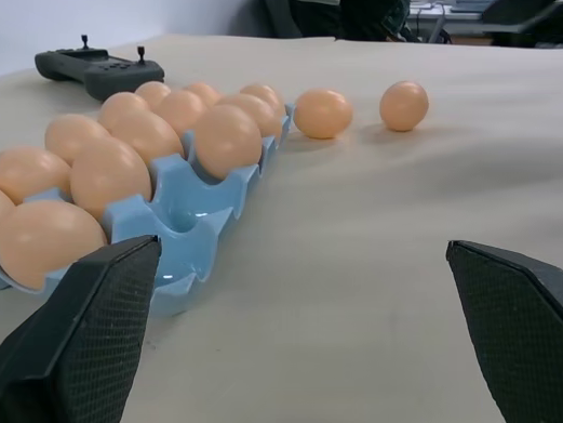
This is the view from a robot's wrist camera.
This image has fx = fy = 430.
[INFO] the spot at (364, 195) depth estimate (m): 0.28
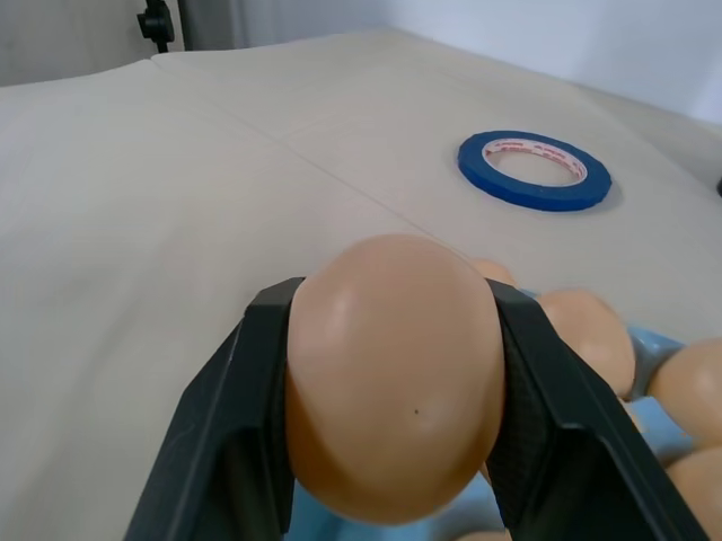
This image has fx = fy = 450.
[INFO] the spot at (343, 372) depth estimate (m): 0.06
